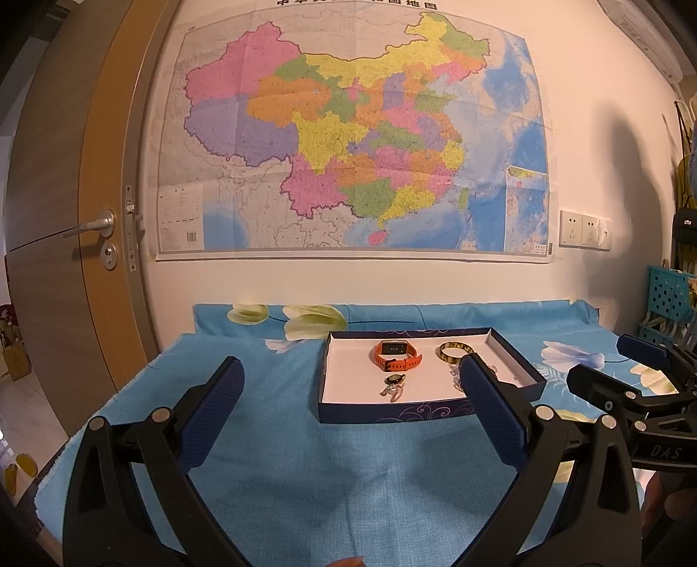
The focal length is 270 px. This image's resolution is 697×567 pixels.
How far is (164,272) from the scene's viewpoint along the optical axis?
1.687 feet

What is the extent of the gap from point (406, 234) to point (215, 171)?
0.405 metres

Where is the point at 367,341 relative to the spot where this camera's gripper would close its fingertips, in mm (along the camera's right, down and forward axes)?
(29, 67, 312)

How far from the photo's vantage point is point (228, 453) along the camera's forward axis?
0.209 m

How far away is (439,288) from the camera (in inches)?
20.65

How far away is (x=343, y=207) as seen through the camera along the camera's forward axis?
0.486m

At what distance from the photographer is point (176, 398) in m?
0.272

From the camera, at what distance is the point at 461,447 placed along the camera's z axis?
0.735 feet

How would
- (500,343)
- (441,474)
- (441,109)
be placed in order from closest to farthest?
1. (441,474)
2. (500,343)
3. (441,109)

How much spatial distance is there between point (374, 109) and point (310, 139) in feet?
0.450

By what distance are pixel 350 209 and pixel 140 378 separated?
0.464m

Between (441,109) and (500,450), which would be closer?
(500,450)

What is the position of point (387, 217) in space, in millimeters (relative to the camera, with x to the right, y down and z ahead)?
(68, -118, 491)

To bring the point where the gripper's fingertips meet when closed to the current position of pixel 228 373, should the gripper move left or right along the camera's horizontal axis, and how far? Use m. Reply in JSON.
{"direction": "left", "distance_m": 0.048}

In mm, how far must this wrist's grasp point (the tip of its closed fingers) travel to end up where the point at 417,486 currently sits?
170

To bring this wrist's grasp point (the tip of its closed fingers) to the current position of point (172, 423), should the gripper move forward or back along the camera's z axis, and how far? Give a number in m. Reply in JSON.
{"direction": "back", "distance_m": 0.071}

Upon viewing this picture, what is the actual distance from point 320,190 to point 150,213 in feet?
1.337

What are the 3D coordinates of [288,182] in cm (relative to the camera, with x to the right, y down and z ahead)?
(-11.9, -18.5, 47.5)

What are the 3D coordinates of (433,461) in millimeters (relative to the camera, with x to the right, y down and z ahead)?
(82, 178, 212)

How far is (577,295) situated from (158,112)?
3.819 feet

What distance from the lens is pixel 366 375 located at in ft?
1.203

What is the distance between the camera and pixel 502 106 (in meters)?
0.428

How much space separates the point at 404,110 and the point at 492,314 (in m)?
0.455

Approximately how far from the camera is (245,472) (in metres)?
0.190

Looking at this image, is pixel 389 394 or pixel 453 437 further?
pixel 389 394

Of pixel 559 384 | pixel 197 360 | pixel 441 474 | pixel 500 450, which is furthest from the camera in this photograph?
pixel 197 360

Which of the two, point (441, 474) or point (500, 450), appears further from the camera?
point (441, 474)
